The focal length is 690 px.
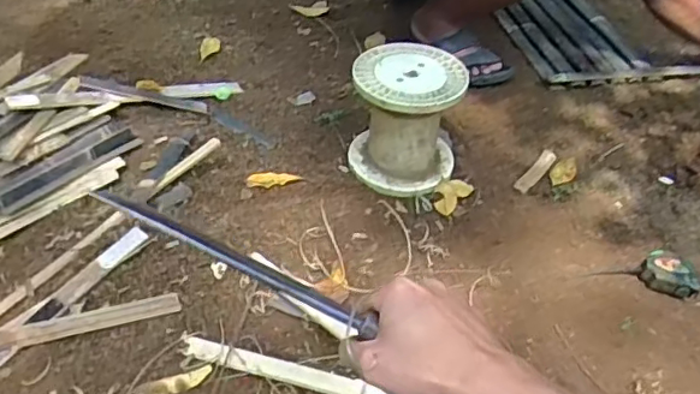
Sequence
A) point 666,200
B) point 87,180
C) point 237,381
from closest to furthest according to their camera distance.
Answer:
point 237,381, point 87,180, point 666,200

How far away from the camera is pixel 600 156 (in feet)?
4.714

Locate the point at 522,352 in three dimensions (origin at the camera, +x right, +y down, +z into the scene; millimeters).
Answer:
(256, 231, 1027)

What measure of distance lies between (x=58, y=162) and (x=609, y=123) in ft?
3.763

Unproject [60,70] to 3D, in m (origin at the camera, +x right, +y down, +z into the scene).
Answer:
(-0.533, -0.234, 1.276)

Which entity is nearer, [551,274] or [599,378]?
[599,378]

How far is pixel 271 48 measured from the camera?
1.710 meters

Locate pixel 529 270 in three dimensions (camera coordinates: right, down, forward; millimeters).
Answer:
(297, 122, 1144)

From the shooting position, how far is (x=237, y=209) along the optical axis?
1192 mm

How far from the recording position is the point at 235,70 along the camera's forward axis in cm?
157.9

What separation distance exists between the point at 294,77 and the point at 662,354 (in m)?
0.975

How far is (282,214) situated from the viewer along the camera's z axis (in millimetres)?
1202

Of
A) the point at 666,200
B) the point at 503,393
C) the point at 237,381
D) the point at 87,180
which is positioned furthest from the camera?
the point at 666,200

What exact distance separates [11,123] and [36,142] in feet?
0.177

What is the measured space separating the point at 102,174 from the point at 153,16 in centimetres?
75.7

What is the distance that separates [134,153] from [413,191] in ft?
1.648

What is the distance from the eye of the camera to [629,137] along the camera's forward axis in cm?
150.8

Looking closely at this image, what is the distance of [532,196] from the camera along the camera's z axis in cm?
130.2

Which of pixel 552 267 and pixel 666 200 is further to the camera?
pixel 666 200

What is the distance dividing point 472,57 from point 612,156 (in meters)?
0.407

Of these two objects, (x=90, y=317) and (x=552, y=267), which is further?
(x=552, y=267)

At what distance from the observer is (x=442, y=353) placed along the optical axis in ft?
1.429

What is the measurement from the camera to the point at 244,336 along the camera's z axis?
997mm
